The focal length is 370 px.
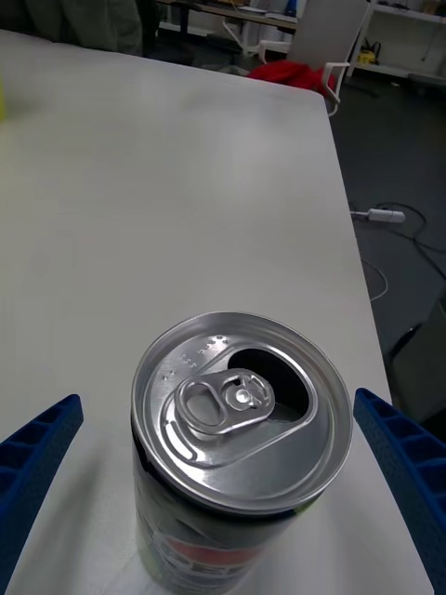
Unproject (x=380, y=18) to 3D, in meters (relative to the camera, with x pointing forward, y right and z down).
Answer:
(4.442, 1.948, -3.455)

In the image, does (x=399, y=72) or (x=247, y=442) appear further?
(x=399, y=72)

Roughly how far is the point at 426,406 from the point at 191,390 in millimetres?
368

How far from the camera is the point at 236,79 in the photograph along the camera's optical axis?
0.767 m

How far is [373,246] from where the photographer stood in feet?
6.263

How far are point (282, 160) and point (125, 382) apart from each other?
1.239ft

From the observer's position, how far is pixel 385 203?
2.292 m

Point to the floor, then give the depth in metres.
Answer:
[390,279], 1.710 metres

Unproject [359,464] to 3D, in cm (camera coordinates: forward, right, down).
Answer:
(18.5, 7.0, 8.4)

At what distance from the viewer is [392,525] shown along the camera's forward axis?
165 mm

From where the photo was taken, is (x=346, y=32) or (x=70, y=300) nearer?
(x=70, y=300)

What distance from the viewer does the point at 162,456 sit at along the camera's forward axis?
0.246 feet

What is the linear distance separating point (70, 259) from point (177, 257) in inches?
3.18

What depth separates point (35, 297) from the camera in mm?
238

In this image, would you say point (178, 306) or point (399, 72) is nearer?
point (178, 306)

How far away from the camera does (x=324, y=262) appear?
1.036 feet

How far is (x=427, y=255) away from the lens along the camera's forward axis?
6.234ft

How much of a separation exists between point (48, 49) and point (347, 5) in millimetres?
1990
